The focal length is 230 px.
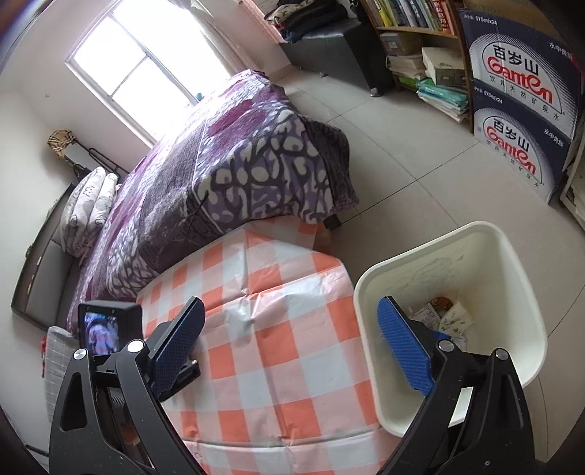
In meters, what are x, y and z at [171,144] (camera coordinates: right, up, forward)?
(-0.644, 0.505, 1.001)

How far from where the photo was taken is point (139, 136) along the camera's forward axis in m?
1.93

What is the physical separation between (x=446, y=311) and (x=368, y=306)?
25.8cm

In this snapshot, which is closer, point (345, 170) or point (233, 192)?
point (233, 192)

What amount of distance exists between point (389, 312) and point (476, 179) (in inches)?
26.09

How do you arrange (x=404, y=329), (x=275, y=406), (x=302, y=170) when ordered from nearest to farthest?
(x=404, y=329), (x=275, y=406), (x=302, y=170)

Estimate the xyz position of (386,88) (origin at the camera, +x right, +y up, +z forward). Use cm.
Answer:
(46.8, 75.2, 87.2)

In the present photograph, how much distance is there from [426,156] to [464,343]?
57.8 cm

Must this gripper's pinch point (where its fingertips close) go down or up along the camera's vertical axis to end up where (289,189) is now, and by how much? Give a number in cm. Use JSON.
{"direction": "up", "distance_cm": 13.3}

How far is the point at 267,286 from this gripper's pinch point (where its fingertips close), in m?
0.23

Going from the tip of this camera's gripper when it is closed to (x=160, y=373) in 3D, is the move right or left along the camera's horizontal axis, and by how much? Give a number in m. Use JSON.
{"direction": "left", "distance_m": 0.051}

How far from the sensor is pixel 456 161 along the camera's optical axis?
547 mm

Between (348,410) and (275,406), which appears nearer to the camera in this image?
(348,410)

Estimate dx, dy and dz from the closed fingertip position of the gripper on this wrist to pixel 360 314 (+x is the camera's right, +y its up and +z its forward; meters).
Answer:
(0.080, -0.053, 0.121)

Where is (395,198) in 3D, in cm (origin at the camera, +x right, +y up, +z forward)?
(30.2, 11.7, 60.6)

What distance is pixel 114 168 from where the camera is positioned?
1992 mm

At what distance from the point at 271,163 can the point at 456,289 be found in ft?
1.50

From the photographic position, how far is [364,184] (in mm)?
694

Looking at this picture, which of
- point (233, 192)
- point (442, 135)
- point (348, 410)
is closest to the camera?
point (348, 410)

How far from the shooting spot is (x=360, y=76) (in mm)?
839

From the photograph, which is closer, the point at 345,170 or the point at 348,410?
the point at 348,410

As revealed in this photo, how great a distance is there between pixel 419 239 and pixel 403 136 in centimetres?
44.3

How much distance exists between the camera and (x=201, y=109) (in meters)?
1.11

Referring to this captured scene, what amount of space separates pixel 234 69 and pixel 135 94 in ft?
3.80

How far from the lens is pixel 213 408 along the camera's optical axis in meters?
0.27

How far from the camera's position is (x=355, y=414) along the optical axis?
189mm

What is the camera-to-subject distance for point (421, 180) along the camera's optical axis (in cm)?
58.9
